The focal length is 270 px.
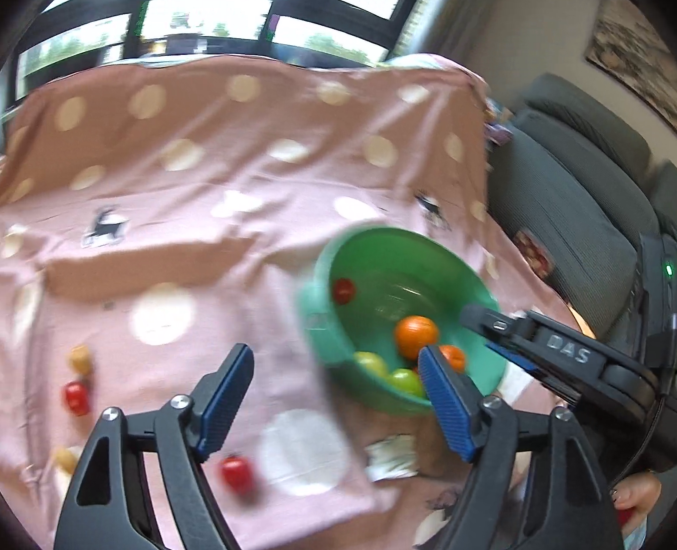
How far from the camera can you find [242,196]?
360 millimetres

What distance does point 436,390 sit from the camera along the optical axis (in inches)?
3.66

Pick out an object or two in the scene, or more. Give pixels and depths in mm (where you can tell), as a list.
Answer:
- grey sofa (569, 198)
- bowl (326, 342): 178 mm

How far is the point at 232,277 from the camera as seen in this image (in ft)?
0.846

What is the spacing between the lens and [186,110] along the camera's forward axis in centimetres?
37.8

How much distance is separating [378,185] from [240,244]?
0.347 metres

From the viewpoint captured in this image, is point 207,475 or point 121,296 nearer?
point 207,475

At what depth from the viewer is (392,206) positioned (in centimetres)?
50.7

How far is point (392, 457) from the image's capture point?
0.181 m

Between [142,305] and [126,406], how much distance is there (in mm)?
108

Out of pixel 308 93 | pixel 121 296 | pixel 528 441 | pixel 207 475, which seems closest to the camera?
pixel 528 441

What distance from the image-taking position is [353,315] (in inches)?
11.32

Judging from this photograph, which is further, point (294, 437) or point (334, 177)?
point (334, 177)

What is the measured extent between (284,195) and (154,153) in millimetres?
259

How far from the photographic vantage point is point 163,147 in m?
0.359

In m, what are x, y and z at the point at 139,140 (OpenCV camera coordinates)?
(-0.375, -0.254, 0.350)

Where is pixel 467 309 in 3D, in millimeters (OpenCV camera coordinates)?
(92, 25, 175)

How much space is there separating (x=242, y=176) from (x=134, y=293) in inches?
10.23
